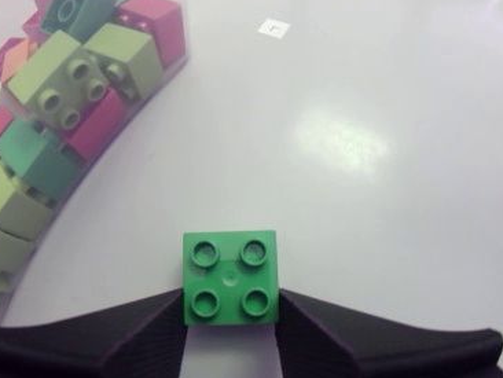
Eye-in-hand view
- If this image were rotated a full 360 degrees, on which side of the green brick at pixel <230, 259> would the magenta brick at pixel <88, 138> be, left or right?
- left
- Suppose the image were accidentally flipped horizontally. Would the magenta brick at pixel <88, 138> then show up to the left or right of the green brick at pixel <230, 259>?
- right
